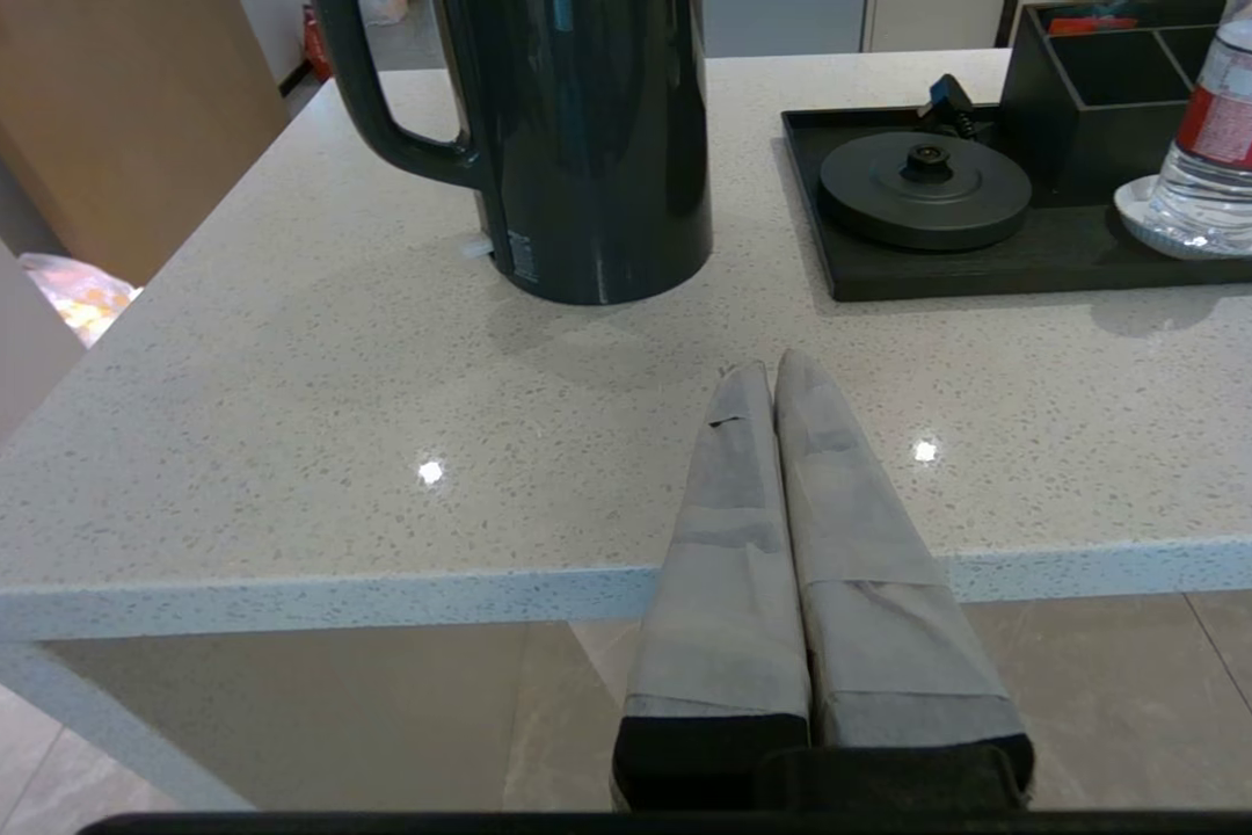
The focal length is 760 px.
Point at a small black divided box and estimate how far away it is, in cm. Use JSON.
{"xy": [1105, 56], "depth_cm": 52.9}
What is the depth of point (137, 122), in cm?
204.0
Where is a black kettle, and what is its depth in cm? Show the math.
Pixel: (575, 152)
Edges: (375, 151), (706, 151)
Apparent size = 706 - 375 = 331 px
True size ≈ 17.7 cm
Distance from the camera = focal length * true size / apparent size = 760 * 17.7 / 331 = 40.6 cm
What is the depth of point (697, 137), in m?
0.425
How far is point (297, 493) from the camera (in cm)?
35.4
